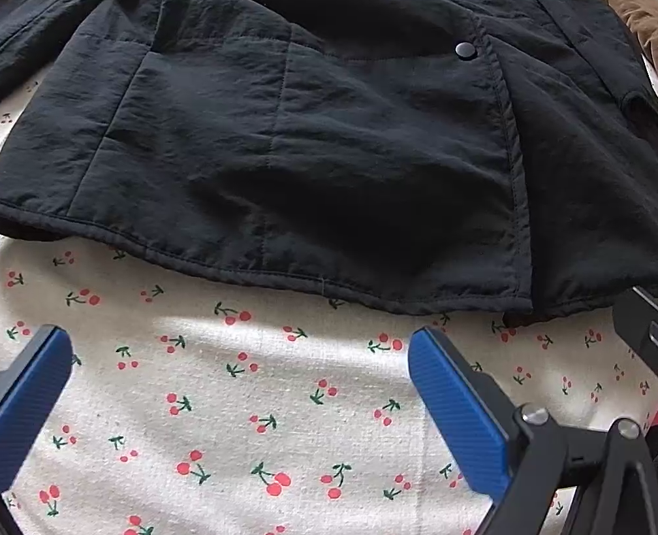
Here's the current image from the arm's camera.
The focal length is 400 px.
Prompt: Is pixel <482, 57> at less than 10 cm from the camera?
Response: No

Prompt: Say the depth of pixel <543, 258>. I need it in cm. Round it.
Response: Roughly 22 cm.

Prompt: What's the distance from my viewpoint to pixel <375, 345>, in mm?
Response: 198 mm or so.

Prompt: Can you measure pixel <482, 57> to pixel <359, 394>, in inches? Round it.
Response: roughly 9 in

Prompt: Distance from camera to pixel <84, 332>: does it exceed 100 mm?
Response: Yes

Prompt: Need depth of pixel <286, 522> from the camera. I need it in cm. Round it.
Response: Depth: 15 cm.

